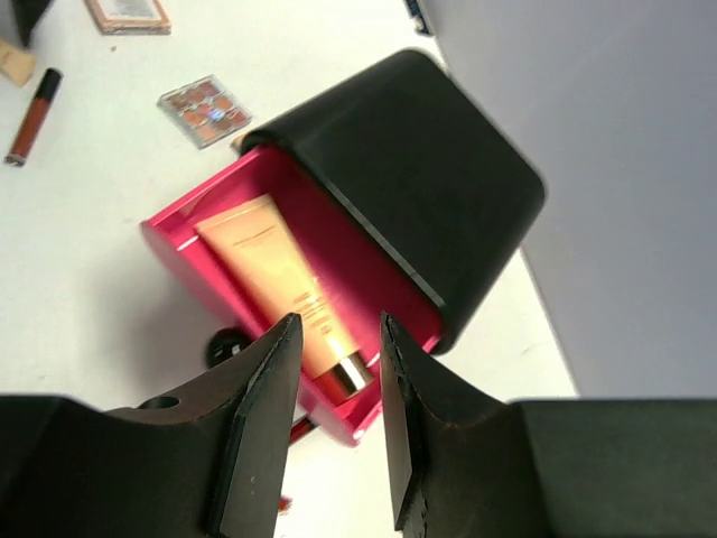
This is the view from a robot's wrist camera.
The lateral shift required before the jaws line up with the black box at pixel column 437, row 179 is 0.062 meters right.
Depth-wise, along the approach, the black box at pixel column 437, row 179 lies in front of the fingers by 0.174 meters.
